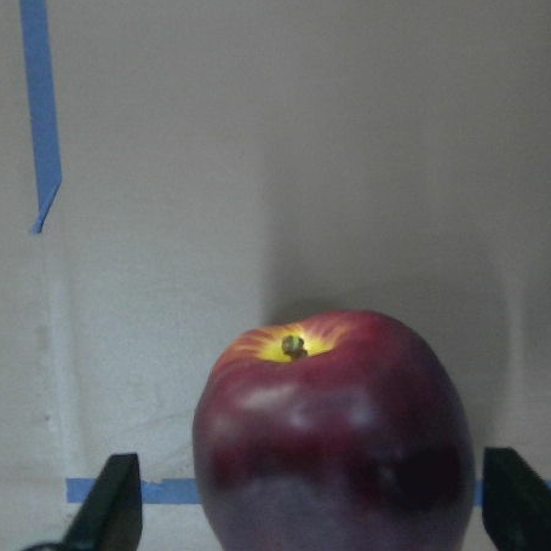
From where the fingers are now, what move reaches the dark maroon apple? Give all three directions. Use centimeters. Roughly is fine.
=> 1 cm to the right, 1 cm up, 1 cm back.
